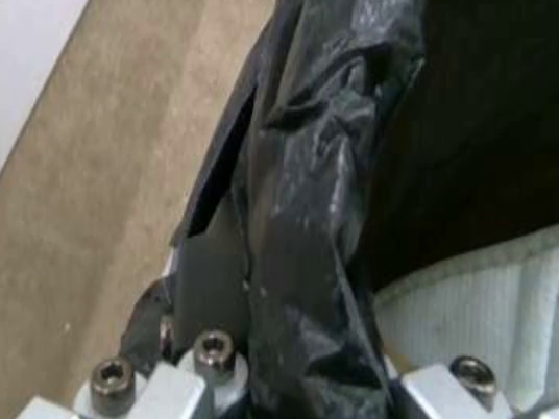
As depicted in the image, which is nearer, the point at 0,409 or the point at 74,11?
the point at 0,409

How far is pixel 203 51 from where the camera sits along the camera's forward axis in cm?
64.4

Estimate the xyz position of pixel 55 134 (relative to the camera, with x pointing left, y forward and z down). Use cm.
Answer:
(24.8, 54.3, -6.3)

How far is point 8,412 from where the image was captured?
0.422 meters

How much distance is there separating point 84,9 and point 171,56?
4.72 inches

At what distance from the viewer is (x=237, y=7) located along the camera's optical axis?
689mm

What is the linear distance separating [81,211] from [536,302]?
1.380 feet

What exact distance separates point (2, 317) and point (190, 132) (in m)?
0.253

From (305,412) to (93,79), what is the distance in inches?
22.28

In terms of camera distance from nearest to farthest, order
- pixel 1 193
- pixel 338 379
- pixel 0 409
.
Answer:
pixel 338 379 → pixel 0 409 → pixel 1 193

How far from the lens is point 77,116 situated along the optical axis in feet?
1.835

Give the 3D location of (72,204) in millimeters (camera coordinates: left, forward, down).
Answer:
(217, 515, -4)

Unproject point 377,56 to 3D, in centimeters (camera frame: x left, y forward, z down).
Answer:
(-1.8, 9.9, -2.1)

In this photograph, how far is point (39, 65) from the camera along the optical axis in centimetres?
53.0

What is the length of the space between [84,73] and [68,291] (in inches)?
8.35

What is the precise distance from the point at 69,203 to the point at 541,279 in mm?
432

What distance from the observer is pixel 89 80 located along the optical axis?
1.912 feet

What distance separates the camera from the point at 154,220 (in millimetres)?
532

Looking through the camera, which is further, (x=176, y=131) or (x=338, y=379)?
(x=176, y=131)

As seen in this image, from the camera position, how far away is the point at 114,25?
0.626 m

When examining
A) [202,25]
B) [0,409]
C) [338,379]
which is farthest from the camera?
[202,25]

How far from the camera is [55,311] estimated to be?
1.535ft

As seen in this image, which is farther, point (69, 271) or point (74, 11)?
point (74, 11)
